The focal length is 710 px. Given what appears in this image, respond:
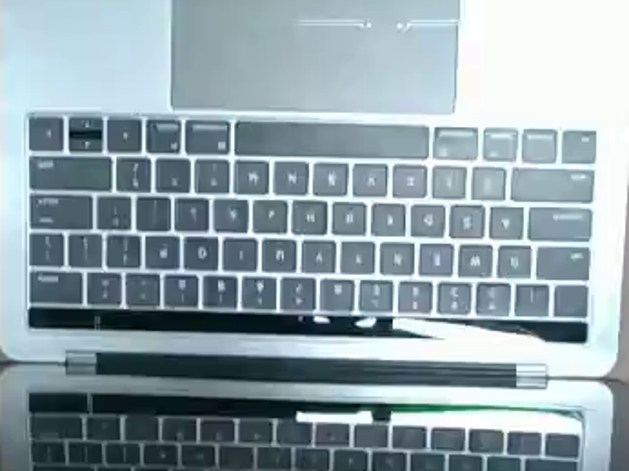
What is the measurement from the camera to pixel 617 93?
0.343 m

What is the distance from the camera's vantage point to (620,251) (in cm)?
34.2

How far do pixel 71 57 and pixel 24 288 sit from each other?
114 millimetres

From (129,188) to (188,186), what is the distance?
2.8 cm

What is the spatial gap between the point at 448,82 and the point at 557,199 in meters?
0.076

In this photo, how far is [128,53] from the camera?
13.56 inches

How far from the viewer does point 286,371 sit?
0.341 m

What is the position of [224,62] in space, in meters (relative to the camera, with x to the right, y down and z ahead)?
(-0.043, -0.081, 0.344)

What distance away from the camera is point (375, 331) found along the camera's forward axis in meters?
0.341

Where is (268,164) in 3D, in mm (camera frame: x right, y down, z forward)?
(-22, -33, 343)

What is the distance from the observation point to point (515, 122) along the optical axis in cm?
34.3

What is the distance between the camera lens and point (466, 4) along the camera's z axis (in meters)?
0.344

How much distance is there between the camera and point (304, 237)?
343 mm

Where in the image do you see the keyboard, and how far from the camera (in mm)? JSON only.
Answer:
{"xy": [313, 240], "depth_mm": 342}

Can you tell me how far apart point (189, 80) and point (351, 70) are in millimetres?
77
